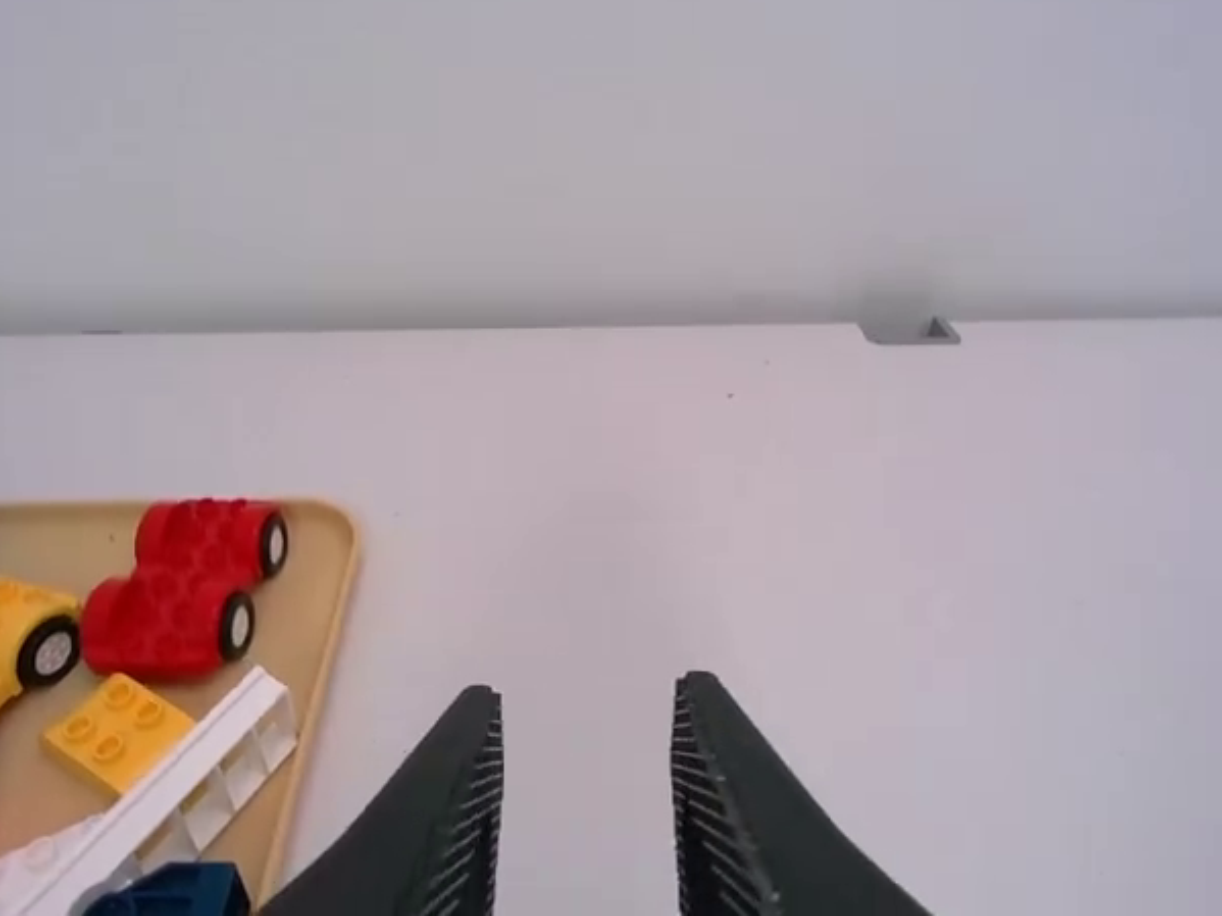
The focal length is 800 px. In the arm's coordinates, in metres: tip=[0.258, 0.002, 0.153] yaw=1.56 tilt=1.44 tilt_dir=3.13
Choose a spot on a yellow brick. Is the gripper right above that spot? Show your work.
Yellow brick: at (115, 733)
Spot straight below the gripper: below the picture
Offset right in the picture ≈ -0.171 m
Offset up in the picture ≈ 0.116 m
Picture right, in the arm's axes = (cos(yaw), sin(yaw)) = (cos(1.56), sin(1.56)) = (0.011, 1.000)
Picture up, in the arm's axes = (-sin(yaw), cos(yaw)) = (-1.000, 0.011)
Move = offset right * picture right + offset up * picture up = -0.171 * (0.011, 1.000) + 0.116 * (-1.000, 0.011) = (-0.118, -0.170) m
Target = tip + move = (0.258, 0.002) + (-0.118, -0.170) = (0.140, -0.168) m
Distance to move = sqrt((-0.118)^2 + (-0.170)^2) = 0.207 m
Lined up (within 0.02 m)? 0.207 >= 0.02, so no
